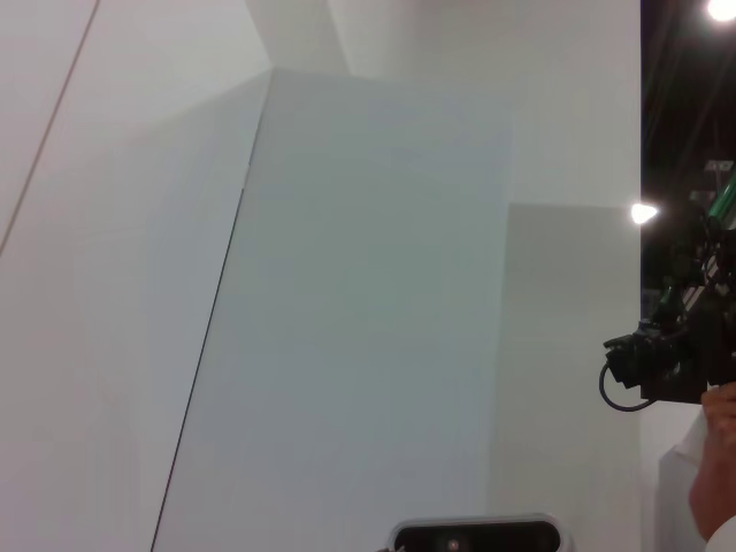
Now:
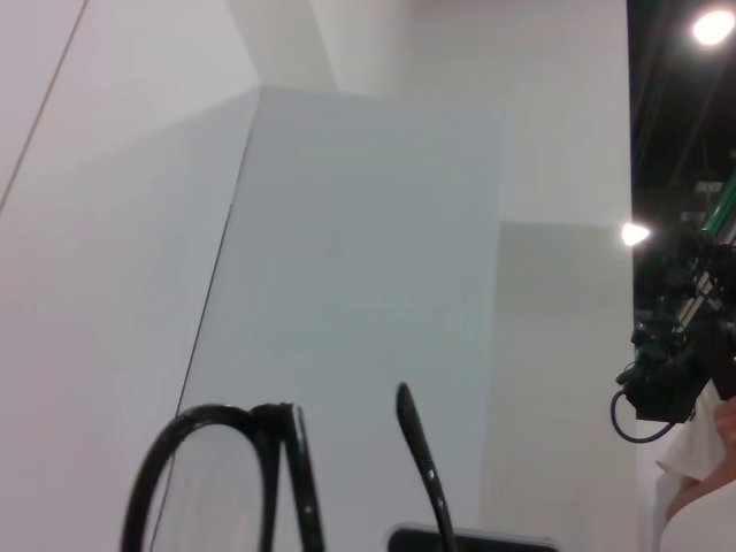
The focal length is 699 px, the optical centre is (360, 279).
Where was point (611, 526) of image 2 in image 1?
[613, 505]
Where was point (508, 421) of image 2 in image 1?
[514, 401]
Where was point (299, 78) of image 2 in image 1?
[310, 60]
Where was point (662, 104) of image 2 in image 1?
[674, 81]
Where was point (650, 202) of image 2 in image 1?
[659, 180]
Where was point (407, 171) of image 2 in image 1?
[418, 157]
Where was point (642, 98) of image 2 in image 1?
[653, 75]
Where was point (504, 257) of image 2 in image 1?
[512, 238]
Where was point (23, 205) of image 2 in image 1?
[43, 194]
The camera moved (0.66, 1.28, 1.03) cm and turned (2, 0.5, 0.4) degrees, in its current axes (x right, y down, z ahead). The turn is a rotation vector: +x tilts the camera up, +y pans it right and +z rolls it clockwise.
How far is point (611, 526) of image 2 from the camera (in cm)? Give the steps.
Same point in image 1: (613, 505)
Lens distortion: small
With the camera's turn undone = (613, 505) rotated by (-2, -0.5, -0.4) degrees = (611, 530)
Disparity in y = 530 - 526 = 4 px, too small to triangulate
Estimated depth ≈ 155.8 cm
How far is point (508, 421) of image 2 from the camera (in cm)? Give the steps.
Same point in image 1: (514, 401)
Lens distortion: small
With the camera's turn undone = (514, 401) rotated by (-2, -0.5, -0.4) degrees = (510, 425)
Disparity in y = 425 - 421 = 4 px, too small to triangulate
Estimated depth ≈ 169.7 cm
